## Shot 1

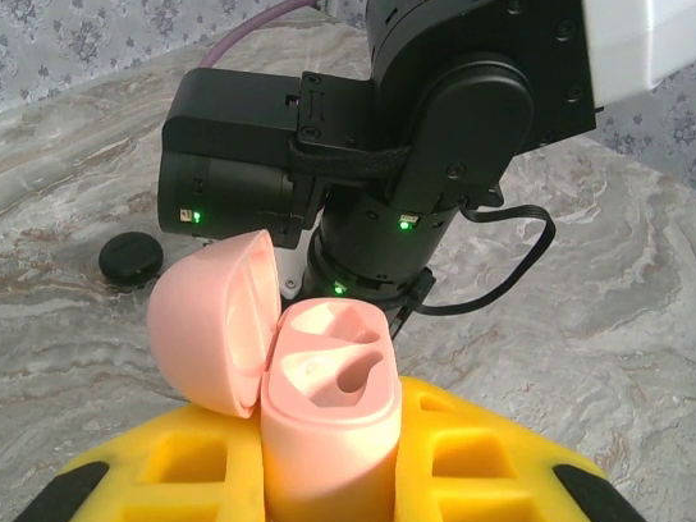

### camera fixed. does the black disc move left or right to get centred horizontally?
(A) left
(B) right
B

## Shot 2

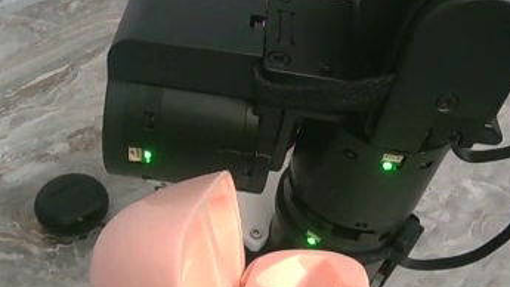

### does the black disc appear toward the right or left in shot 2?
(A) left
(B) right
A

